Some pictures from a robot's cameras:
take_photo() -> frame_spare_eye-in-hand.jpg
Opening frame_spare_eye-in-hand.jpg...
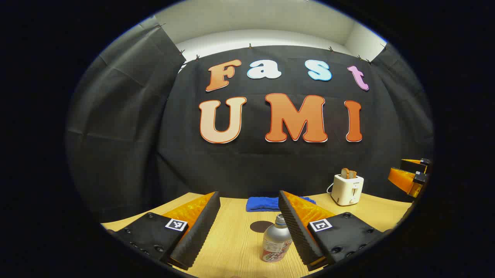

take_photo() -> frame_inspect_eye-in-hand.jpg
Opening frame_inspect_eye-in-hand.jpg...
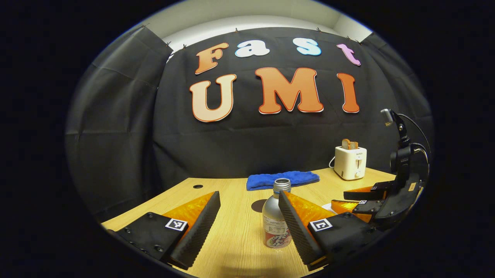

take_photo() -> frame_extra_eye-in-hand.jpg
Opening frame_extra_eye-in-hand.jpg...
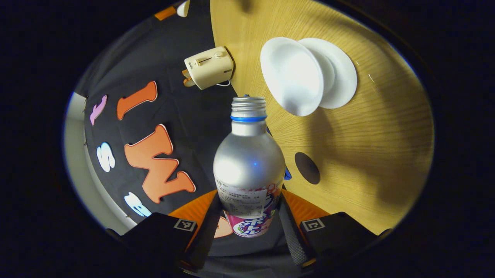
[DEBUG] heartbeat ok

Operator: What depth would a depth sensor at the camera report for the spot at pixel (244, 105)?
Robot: About 85 mm.
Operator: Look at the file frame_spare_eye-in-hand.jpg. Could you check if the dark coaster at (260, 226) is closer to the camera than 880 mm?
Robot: yes
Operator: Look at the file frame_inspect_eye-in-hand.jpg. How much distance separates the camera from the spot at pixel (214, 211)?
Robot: That's 116 mm.
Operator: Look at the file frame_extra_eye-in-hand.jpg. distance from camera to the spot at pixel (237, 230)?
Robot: About 116 mm.
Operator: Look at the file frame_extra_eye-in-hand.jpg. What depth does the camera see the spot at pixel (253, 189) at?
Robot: About 85 mm.
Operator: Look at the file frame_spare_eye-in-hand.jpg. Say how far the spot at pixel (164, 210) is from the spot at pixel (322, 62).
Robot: Looks like 1494 mm.
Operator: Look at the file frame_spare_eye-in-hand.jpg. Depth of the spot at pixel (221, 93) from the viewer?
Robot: Maybe 731 mm.
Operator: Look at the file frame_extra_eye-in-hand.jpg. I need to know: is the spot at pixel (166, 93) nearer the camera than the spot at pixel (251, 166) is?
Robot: no
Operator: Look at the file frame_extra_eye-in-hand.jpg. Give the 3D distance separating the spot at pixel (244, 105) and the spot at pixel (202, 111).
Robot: Roughly 506 mm.
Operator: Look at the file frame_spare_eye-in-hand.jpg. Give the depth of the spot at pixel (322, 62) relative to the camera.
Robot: Estimated at 654 mm.
